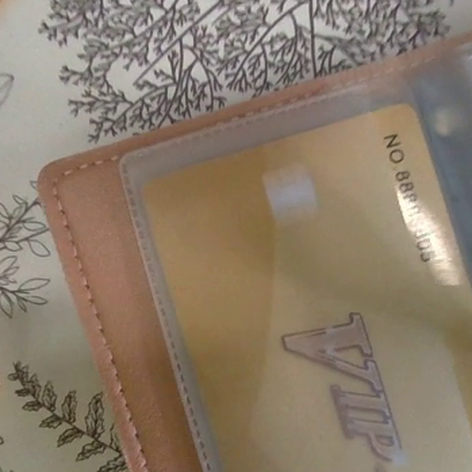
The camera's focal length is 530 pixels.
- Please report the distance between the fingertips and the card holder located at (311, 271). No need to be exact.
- 0.02 m
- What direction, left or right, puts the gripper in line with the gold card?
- right
